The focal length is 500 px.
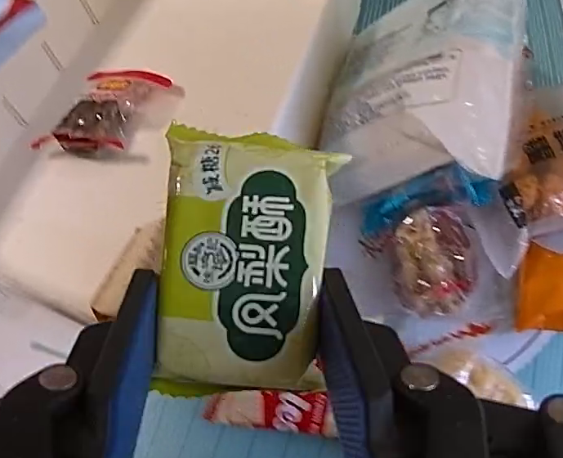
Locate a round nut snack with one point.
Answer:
(431, 252)

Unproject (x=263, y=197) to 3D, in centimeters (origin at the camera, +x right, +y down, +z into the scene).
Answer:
(-0.4, -0.7, 11.6)

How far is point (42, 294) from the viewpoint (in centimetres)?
28.3

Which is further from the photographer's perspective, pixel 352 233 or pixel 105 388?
pixel 352 233

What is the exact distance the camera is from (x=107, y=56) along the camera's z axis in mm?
373

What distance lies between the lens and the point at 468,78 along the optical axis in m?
0.17

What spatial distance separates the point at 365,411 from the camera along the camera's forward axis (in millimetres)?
78

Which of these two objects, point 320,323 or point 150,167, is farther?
point 150,167

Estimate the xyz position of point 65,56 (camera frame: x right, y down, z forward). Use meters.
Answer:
(-0.179, -0.140, 0.370)

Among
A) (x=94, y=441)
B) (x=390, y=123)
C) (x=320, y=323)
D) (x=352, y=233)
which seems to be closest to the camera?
(x=94, y=441)

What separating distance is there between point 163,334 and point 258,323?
2.2 cm

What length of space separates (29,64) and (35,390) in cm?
34.2

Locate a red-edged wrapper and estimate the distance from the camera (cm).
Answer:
(104, 121), 31.4 cm

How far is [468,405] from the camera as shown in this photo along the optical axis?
0.245 ft

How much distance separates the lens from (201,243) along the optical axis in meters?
0.11

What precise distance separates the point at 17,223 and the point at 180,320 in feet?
0.84

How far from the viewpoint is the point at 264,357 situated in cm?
10.9

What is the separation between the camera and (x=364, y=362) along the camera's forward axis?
8.8cm

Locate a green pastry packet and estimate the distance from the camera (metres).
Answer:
(247, 260), 0.113 metres

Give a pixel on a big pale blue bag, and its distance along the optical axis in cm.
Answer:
[439,80], 18.2 cm

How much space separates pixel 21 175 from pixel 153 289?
0.28 metres
